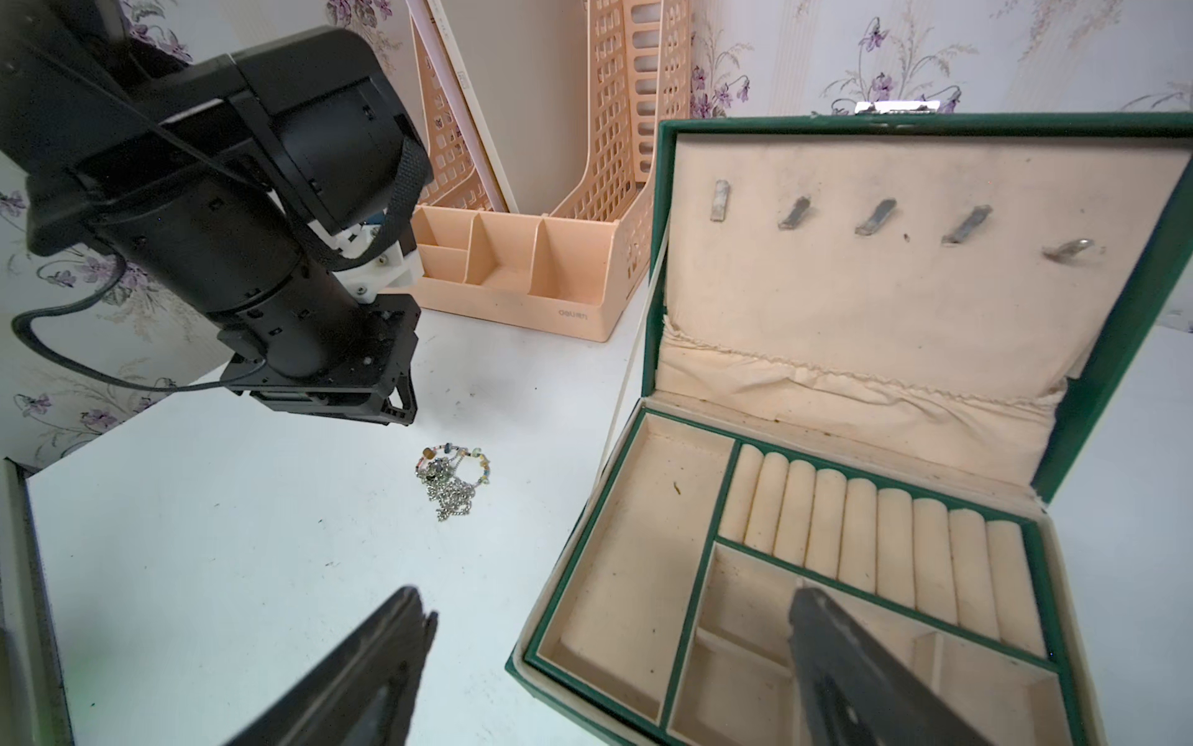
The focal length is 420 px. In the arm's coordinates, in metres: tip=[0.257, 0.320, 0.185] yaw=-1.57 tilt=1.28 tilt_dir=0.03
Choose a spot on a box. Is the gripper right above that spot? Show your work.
Box: pixel (888, 361)
Where the gripper would land: (636, 717)
Gap right in the picture ≈ 0.158 m
Gap up in the picture ≈ 0.148 m
Picture right, in the arm's axes = (cos(yaw), sin(yaw)) = (cos(-1.57), sin(-1.57)) = (0.001, -1.000)
Picture up, in the arm's axes = (-sin(yaw), cos(yaw)) = (1.000, 0.001)
Move = gap right * picture right + gap up * picture up = 0.158 * (0.001, -1.000) + 0.148 * (1.000, 0.001) = (0.148, -0.158) m
Target = tip + move = (0.257, 0.320) + (0.148, -0.158) = (0.405, 0.162) m
Length of the move = sqrt(0.148^2 + (-0.158)^2) = 0.216 m
Lined up (within 0.02 m)? 0.216 >= 0.02, so no
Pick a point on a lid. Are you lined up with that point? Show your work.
Lid: pixel (938, 324)
Where the gripper would land: (636, 717)
Gap right in the picture ≈ 0.176 m
Gap up in the picture ≈ 0.148 m
Picture right, in the arm's axes = (cos(yaw), sin(yaw)) = (cos(-1.57), sin(-1.57)) = (0.001, -1.000)
Picture up, in the arm's axes = (-sin(yaw), cos(yaw)) = (1.000, 0.001)
Move = gap right * picture right + gap up * picture up = 0.176 * (0.001, -1.000) + 0.148 * (1.000, 0.001) = (0.148, -0.176) m
Target = tip + move = (0.257, 0.320) + (0.148, -0.176) = (0.405, 0.144) m
Length of the move = sqrt(0.148^2 + (-0.176)^2) = 0.230 m
Lined up (within 0.02 m)? 0.230 >= 0.02, so no
